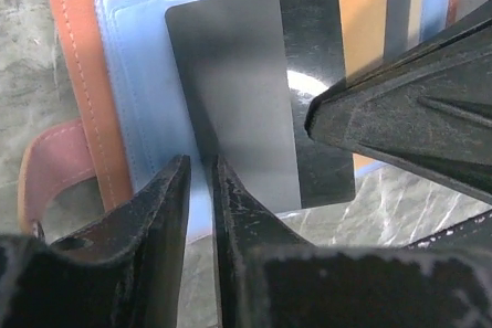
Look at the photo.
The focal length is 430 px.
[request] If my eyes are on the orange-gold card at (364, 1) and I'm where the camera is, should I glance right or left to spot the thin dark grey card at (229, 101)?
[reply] left
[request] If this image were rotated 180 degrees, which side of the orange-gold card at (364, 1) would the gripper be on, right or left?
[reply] right
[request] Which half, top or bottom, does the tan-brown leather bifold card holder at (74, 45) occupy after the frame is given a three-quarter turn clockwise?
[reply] bottom
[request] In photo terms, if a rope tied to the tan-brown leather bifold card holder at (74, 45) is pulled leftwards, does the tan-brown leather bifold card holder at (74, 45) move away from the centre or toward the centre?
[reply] away from the centre
